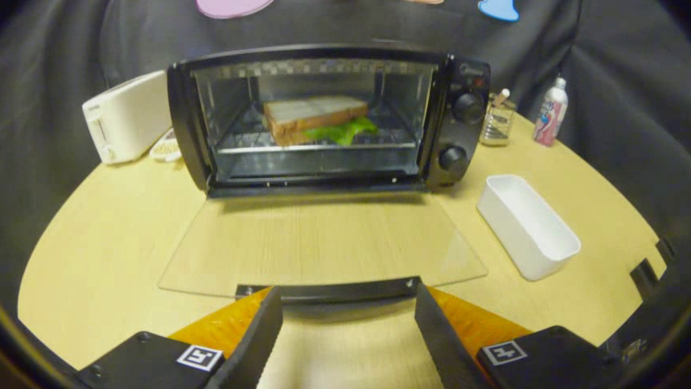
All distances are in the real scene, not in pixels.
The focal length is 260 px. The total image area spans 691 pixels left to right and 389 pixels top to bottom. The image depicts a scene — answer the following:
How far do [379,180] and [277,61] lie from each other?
0.648 feet

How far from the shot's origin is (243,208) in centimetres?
30.6

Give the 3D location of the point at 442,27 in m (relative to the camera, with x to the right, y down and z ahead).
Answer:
(0.287, -0.566, 0.593)

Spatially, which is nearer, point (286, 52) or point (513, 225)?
point (286, 52)

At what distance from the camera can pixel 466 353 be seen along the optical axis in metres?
0.071

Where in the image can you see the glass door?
(321, 241)

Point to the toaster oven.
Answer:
(328, 120)

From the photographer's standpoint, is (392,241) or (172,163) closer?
(392,241)

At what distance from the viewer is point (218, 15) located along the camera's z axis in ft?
1.633

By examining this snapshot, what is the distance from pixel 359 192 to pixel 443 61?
0.652 feet

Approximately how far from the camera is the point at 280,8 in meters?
0.517

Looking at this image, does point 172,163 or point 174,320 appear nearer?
point 174,320

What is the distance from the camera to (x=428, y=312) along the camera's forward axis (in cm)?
11.9

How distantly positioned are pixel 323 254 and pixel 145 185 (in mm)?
322

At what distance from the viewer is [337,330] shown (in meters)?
0.194

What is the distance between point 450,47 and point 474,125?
585 mm

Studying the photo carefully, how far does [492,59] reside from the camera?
66.2cm

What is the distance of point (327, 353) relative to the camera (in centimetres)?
17.5

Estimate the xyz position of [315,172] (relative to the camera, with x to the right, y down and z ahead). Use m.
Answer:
(-0.037, -0.031, 0.324)
